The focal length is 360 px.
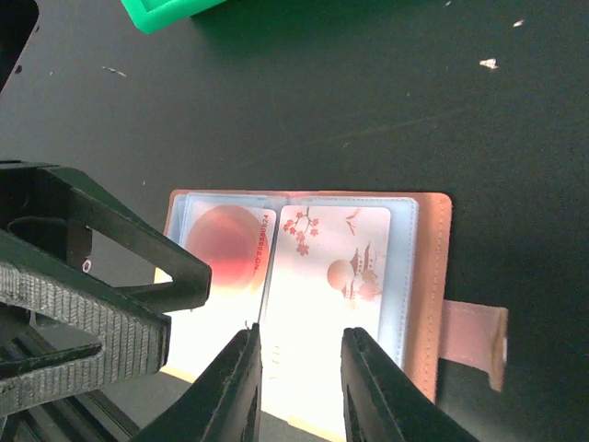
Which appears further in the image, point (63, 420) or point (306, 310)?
point (63, 420)

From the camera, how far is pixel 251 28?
21.9 centimetres

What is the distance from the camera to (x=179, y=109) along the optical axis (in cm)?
24.1

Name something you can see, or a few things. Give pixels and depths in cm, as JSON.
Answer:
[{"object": "blossom card", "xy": [336, 267], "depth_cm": 15.4}, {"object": "red-disc card", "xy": [225, 249], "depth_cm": 18.5}]

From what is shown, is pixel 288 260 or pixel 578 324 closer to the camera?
pixel 578 324

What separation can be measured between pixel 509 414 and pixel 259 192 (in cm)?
14.1

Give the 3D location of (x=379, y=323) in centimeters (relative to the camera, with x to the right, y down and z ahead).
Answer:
(3.5, 4.0, 14.1)

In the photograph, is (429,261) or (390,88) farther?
(390,88)

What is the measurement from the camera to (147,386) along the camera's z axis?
0.211 metres

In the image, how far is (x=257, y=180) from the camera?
196 millimetres

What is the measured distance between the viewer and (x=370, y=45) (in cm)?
17.5

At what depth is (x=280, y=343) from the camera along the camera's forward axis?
161 mm

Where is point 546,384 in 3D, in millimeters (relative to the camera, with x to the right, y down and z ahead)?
(85, 54, 118)

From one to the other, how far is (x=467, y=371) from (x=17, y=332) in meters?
0.175

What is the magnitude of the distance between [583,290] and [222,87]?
205 mm

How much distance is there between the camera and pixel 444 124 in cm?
15.0

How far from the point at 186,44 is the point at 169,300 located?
0.630 feet

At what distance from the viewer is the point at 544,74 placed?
135mm
